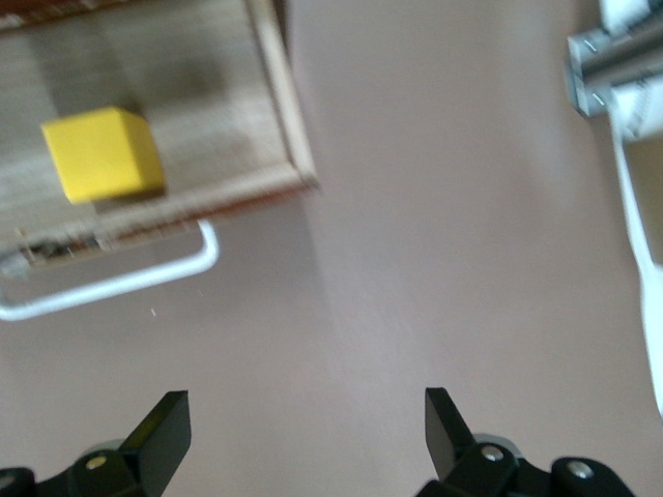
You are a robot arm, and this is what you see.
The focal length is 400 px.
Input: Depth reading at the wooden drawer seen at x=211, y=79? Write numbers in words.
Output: thirty centimetres
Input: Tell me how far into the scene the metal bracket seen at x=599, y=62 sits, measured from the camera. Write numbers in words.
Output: forty-two centimetres
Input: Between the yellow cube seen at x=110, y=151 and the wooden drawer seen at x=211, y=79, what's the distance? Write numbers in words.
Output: thirteen centimetres
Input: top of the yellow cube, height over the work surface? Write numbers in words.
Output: twenty-four centimetres
